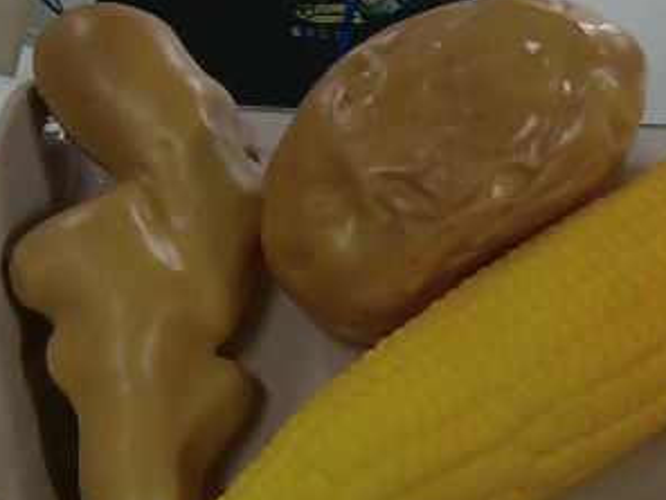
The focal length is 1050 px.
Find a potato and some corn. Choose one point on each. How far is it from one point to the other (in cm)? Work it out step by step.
Potato: pixel (484, 113), depth ≈ 17.7 cm
Corn: pixel (574, 347), depth ≈ 16.2 cm
Gap in the image plane ≈ 4.1 cm
Depth gap = 17.7 - 16.2 = 1.5 cm
Total distance = √(gap in the image plane² + depth gap²) = √(4.1² + 1.5²) = 4.4 cm
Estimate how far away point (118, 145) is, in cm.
18.6
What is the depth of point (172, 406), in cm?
16.9
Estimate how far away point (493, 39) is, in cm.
18.1
